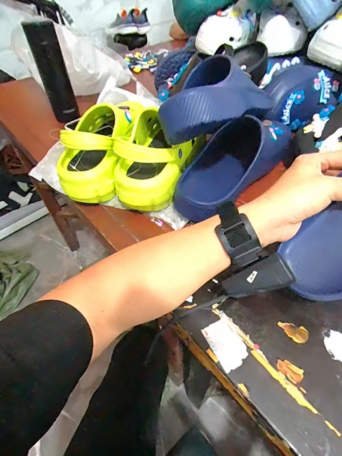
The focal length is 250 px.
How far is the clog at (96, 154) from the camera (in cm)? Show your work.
Edges: (108, 103), (74, 201)
Physical size ≈ 18.0 cm
Size in pixels = √((108 - 74)² + (201 - 103)²) = 104 px
Depth = focal length · physical size / size in pixels = 250 · 18.0 / 104 = 43.3 cm
